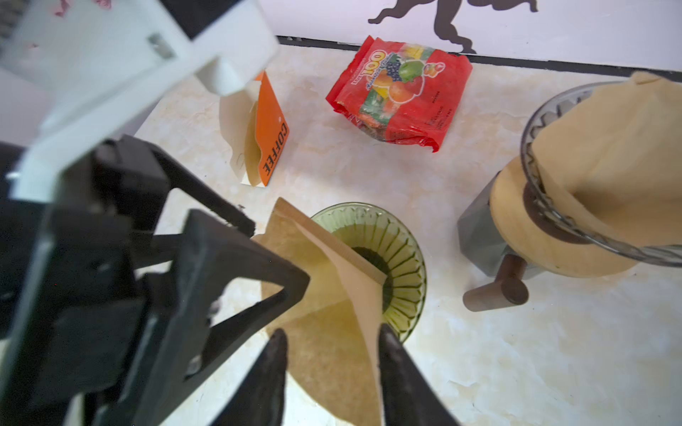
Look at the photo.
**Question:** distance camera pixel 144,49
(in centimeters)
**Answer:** About 7.7 centimeters.

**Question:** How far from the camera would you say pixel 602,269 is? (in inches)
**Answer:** About 6.4 inches.

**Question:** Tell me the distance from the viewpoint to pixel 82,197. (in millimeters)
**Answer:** About 61 millimeters.

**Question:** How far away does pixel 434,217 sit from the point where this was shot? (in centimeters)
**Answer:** About 30.7 centimeters.

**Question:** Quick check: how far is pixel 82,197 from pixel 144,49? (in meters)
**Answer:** About 0.048 meters.

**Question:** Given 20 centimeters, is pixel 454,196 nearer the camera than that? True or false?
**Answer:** False.

